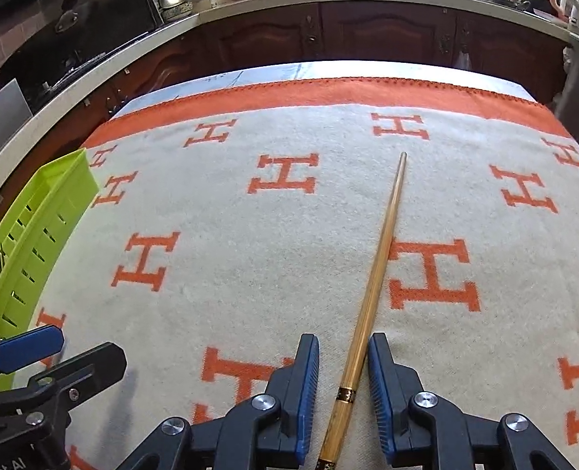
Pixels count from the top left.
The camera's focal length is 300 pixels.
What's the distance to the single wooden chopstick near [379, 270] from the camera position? 0.140 m
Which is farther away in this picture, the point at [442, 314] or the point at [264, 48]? The point at [264, 48]
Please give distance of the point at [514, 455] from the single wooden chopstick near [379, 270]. 0.106 m
